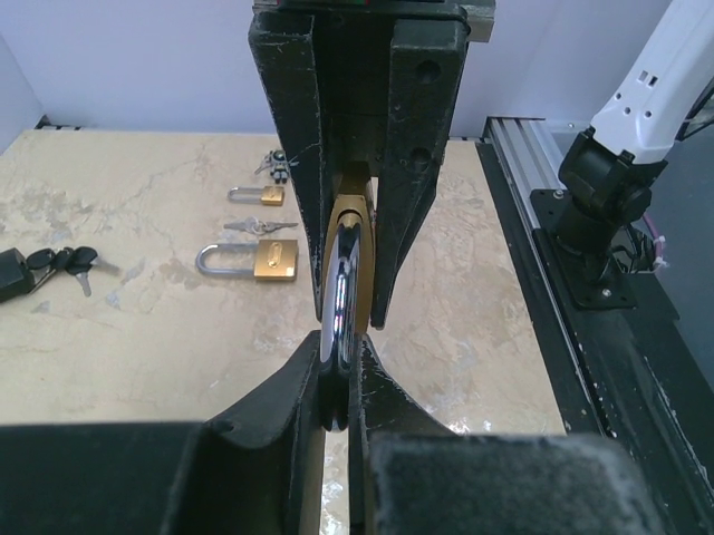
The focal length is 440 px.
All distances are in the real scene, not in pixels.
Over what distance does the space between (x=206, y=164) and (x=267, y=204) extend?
0.430 ft

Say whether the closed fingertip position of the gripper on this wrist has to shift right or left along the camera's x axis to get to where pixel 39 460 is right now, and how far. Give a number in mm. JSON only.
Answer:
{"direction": "left", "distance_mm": 16}

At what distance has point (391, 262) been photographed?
0.590 feet

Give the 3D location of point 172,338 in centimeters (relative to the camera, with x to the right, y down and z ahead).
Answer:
(-19.3, 6.8, 43.5)

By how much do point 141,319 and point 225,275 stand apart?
0.097 meters

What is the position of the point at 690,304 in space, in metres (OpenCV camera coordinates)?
(0.364, 0.038, 0.481)

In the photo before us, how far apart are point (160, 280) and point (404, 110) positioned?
0.418 metres

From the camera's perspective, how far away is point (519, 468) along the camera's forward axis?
3.2 centimetres

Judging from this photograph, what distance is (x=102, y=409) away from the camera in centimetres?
38.5

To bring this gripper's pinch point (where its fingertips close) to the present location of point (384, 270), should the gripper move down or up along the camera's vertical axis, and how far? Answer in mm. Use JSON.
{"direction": "up", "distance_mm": 25}

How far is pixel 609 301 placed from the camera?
47.6 cm

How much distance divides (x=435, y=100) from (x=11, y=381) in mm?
461

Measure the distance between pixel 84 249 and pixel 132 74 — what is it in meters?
0.330

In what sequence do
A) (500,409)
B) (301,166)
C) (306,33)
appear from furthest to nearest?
(500,409), (301,166), (306,33)

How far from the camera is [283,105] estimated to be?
0.501 ft

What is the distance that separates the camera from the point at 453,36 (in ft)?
0.426

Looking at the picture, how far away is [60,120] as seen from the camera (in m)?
0.722

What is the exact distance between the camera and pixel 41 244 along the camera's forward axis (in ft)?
1.674

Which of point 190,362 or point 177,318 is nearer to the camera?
point 190,362

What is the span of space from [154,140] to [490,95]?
1.748 ft

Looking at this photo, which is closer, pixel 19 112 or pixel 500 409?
pixel 500 409

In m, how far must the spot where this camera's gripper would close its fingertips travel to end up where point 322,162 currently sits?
0.069

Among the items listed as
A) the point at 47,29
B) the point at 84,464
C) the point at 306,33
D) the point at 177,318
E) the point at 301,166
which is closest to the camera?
the point at 84,464

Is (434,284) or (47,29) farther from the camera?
(47,29)

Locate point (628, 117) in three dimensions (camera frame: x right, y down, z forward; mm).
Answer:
(247, -143, 402)

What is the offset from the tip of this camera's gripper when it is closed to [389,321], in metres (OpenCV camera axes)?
(0.035, 0.029, 0.312)

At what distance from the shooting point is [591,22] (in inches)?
24.42
